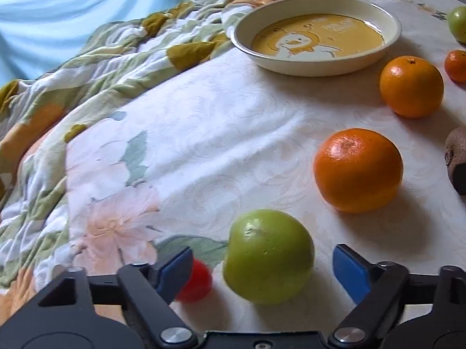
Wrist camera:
Work out whether the rumpled quilt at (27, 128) or the green apple is the more distant one.
the rumpled quilt
Before the grasp: does the green apple fit within a 66 mm grip aperture? Answer yes or no.
yes
If you stretched a string from the green apple at (268, 255) straight to the plate at (391, 28), how long would it be? Answer in mm.
roughly 299 mm
What depth would a depth sensor at the camera report for the plate? Answer in mm.
roughly 285 mm
